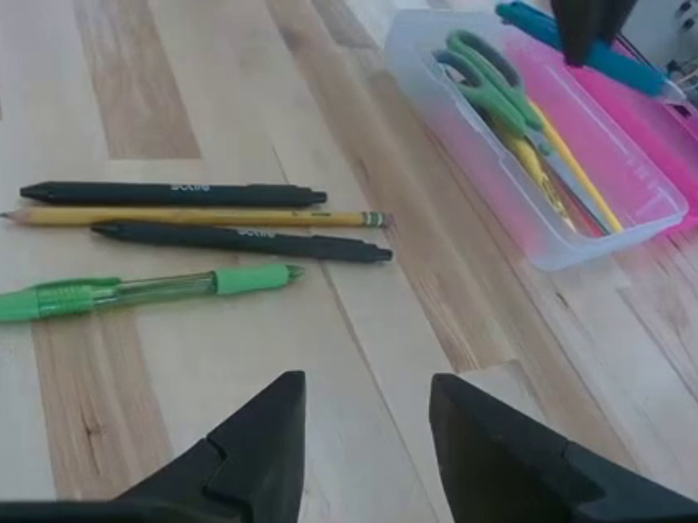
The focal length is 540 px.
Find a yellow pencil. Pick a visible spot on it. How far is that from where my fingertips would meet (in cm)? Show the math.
Where the fingertips would meet: at (371, 393), depth ≈ 10.9 cm
Yellow pencil: at (195, 215), depth ≈ 25.4 cm
Forward = object depth - fingertip depth = 25.4 - 10.9 = 14.5 cm
Right of the fingertips ≈ -6.9 cm
Down from the fingertips ≈ -6.0 cm
Straight-line distance = √(forward² + right² + down²) = √(14.5² + (-6.9)² + (-6.0)²) = 17.1 cm
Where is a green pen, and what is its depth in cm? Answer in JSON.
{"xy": [121, 296], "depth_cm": 21.7}
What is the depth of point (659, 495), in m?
0.06
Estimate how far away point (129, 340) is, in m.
0.21
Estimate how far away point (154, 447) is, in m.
0.20
